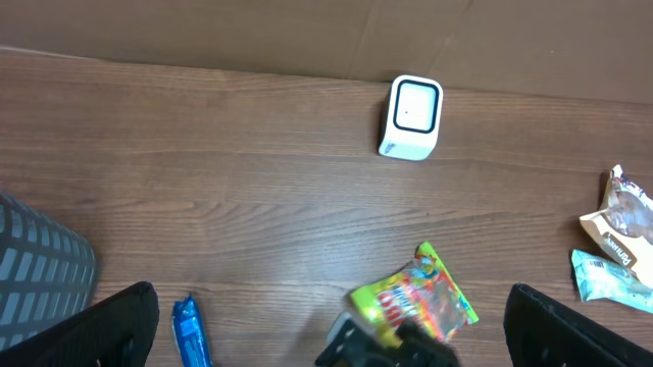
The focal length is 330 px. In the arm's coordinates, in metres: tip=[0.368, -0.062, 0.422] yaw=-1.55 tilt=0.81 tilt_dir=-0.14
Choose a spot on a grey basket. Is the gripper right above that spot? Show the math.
Grey basket: pixel (48, 263)
Spot straight below the gripper: (279, 302)
Offset right in the picture ~ -0.238 m
Offset up in the picture ~ 0.033 m
Picture right, in the arm's axes = (cos(yaw), sin(yaw)) = (cos(-1.55), sin(-1.55)) = (0.021, -1.000)
Picture up, in the arm's axes = (-sin(yaw), cos(yaw)) = (1.000, 0.021)
Move = offset right * picture right + offset up * picture up = -0.238 * (0.021, -1.000) + 0.033 * (1.000, 0.021) = (0.028, 0.239) m
Goal = tip + move = (0.368, -0.062) + (0.028, 0.239) = (0.396, 0.177) m
Length of the move = sqrt(0.028**2 + 0.239**2) = 0.241 m
Lined up (within 0.02 m)? 0.241 >= 0.02, so no
